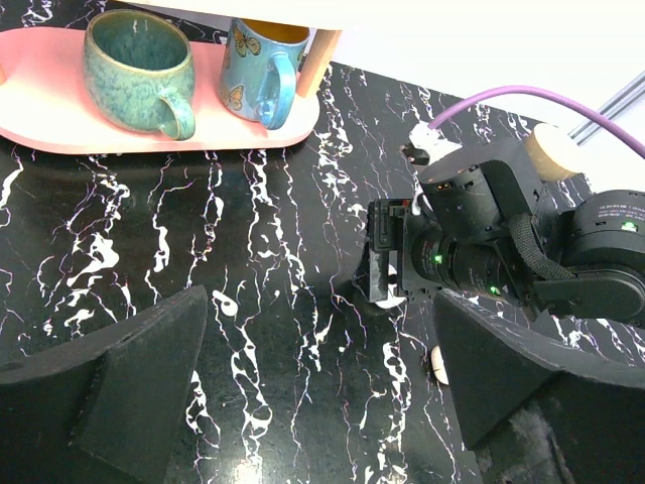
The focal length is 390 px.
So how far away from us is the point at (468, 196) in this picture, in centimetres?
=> 26.0 centimetres
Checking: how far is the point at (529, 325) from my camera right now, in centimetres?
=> 53.9 centimetres
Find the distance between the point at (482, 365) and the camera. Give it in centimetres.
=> 10.4 centimetres
